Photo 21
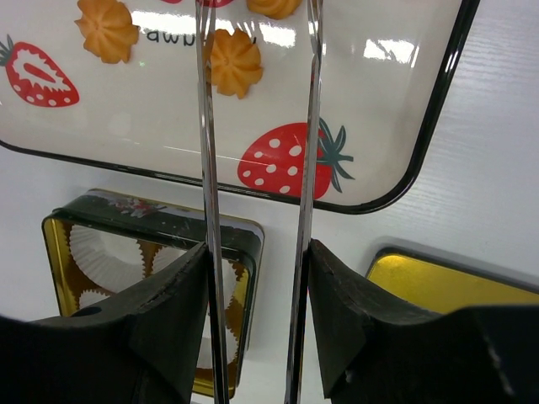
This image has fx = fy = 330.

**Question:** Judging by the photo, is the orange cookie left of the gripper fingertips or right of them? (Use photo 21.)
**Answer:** Left

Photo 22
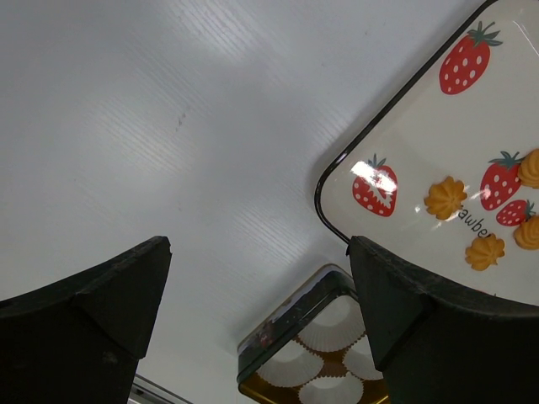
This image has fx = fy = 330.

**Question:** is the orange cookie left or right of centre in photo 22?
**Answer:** Right

